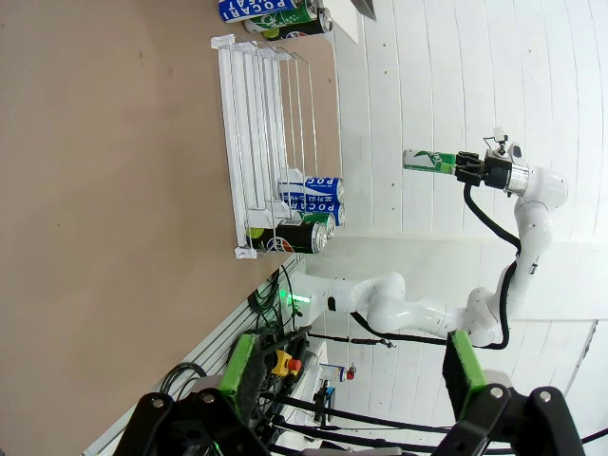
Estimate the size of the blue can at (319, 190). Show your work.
True span ≈ 13.5 cm
Opposite edges: (279, 190), (343, 190)
Apparent span = 343 - 279 = 64 px
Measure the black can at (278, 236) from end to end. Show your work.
True span ≈ 13.5 cm
Opposite edges: (248, 236), (326, 236)
Apparent span = 326 - 248 = 78 px
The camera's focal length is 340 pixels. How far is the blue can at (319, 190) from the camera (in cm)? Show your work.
Depth = focal length * true span / apparent span = 340 * 13.5 / 64 = 71.7 cm
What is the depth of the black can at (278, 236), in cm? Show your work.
Depth = focal length * true span / apparent span = 340 * 13.5 / 78 = 58.8 cm
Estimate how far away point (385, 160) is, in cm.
201.9
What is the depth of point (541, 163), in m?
1.63
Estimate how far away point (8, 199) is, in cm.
22.5
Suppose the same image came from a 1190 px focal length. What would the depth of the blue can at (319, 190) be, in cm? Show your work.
Depth = focal length * true span / apparent span = 1190 * 13.5 / 64 = 251.0 cm
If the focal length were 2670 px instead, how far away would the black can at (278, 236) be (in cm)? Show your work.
Depth = focal length * true span / apparent span = 2670 * 13.5 / 78 = 462.1 cm
